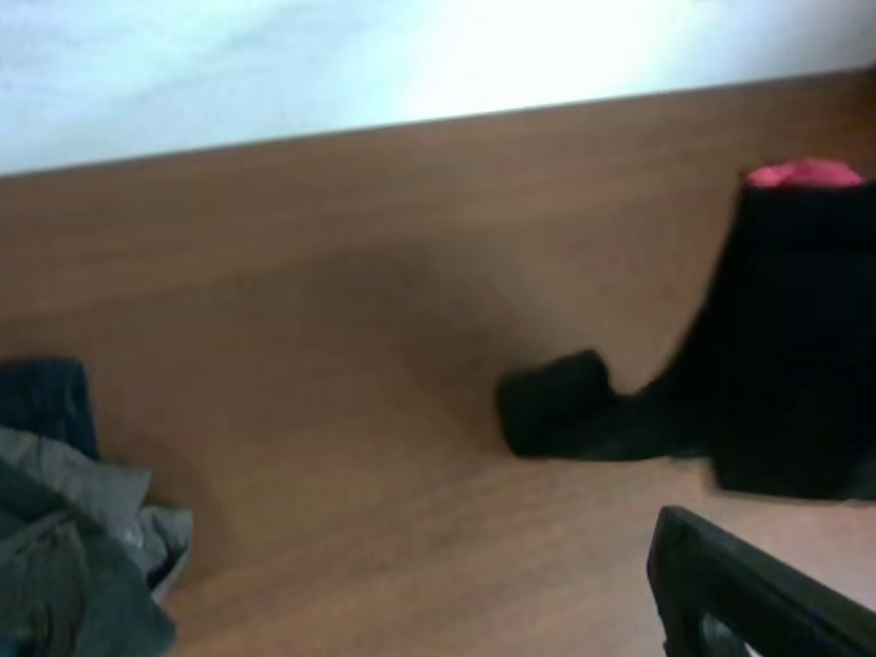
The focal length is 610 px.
Sliding the grey garment at [103, 486] straight sideways out of the frame, which way is the shorter trip, right or left? left
Which side edge of the image, right or left, would the grey garment at [103, 486] reach if pushed sideways along the longest route out? right
